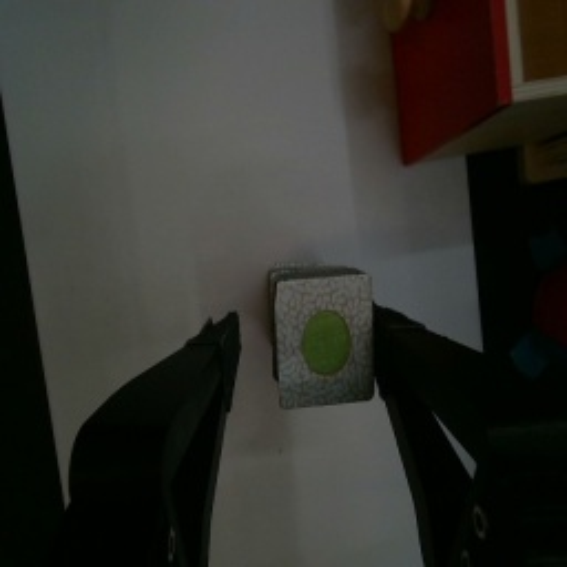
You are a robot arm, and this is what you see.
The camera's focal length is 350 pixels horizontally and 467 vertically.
> How far does the surface at (80,85) lie from the point of view of this shot? Round it.
8 in
> How far away does the surface at (171,404) sit from the point where this was shot? Round it.
3 in
> Distance from the surface at (21,47) to the surface at (211,534)? Round it.
10 in
> How much distance separates the camera from the surface at (21,47)? Round it.
8 in
